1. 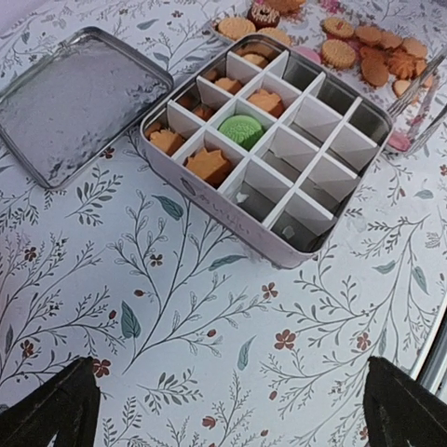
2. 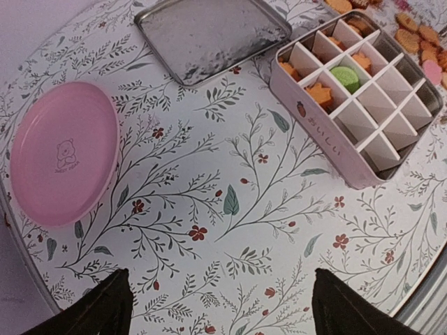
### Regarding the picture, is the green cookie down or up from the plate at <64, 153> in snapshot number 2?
up

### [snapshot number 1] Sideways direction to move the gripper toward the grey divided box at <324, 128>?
right

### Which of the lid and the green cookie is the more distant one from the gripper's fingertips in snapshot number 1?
the lid

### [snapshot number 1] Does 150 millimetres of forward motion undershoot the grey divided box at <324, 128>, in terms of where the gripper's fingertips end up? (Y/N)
Y

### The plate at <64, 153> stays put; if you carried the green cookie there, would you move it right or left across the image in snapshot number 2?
left

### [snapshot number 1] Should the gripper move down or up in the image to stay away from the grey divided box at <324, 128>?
down

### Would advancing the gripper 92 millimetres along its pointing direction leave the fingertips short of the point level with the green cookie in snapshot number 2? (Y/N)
Y

